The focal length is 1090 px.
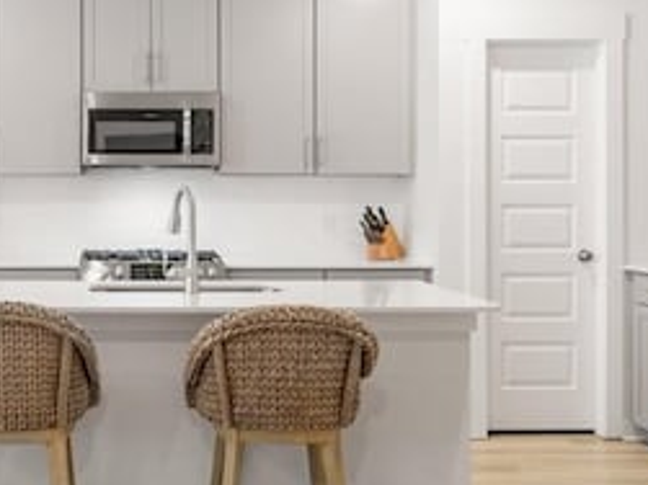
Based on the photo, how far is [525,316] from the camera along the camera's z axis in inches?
228

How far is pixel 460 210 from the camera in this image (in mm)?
5594

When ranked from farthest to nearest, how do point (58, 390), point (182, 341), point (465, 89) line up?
point (465, 89) > point (182, 341) > point (58, 390)

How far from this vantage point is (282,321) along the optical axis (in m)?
3.06

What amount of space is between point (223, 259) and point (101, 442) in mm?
2496

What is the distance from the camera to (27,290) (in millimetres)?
3797

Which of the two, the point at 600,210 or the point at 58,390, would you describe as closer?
the point at 58,390

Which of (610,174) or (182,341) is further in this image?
(610,174)

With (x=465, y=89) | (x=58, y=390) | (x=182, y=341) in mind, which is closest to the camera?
(x=58, y=390)

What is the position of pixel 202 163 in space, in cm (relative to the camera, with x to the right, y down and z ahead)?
(-64, -41, 570)

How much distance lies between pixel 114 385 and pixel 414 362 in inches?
38.6

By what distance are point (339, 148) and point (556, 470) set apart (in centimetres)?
192

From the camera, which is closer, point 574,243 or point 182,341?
point 182,341

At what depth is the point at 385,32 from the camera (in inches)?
231

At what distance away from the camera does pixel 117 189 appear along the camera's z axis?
19.6ft

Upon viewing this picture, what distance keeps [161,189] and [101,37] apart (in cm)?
92

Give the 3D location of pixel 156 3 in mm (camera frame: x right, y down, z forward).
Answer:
(-884, -1266, 5675)

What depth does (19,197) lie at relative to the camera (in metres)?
5.88

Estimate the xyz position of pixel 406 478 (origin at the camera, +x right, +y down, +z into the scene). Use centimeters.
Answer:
(26, 77, 372)

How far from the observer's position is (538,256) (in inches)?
228

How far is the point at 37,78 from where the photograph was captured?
18.3 ft

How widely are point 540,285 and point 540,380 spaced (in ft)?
1.59

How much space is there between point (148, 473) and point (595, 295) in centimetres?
300
